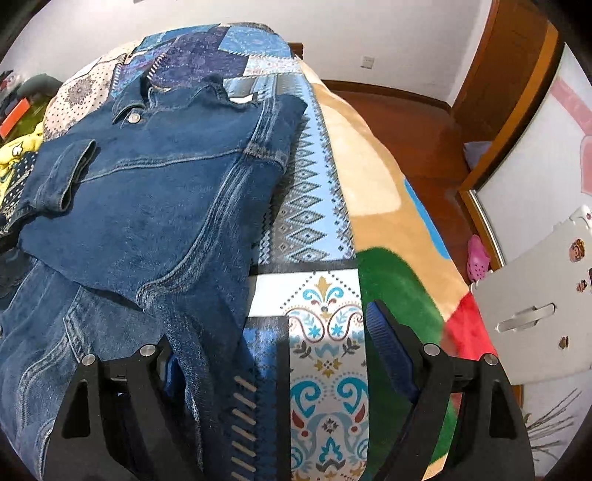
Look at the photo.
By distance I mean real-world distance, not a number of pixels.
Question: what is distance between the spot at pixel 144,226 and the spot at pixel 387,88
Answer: 1817 millimetres

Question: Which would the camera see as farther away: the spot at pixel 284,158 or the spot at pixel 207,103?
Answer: the spot at pixel 207,103

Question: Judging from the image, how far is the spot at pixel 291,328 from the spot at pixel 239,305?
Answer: 32 millimetres

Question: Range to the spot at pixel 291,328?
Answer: 124 millimetres

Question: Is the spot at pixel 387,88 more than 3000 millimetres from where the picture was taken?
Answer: no

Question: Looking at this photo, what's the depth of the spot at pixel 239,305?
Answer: 126 millimetres

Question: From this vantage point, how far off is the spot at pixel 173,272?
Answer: 112 millimetres

